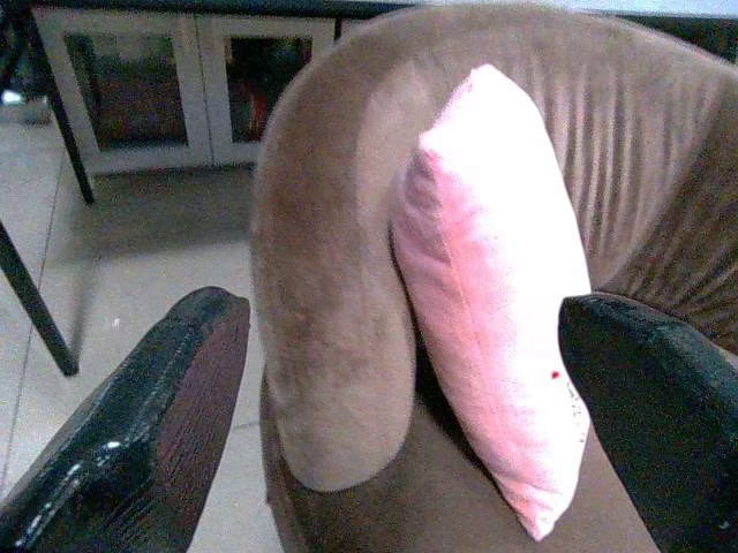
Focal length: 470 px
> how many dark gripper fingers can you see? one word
Two
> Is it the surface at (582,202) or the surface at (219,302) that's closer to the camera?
The surface at (219,302)
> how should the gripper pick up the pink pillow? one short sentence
Squeeze it gently across its thin side near the middle and lift it straight off the chair.
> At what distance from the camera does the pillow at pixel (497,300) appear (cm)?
About 32.5 cm
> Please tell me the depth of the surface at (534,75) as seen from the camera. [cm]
About 54.3 cm
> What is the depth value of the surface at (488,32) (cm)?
About 52.8 cm
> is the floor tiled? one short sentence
Yes, the floor is made of light tiles.
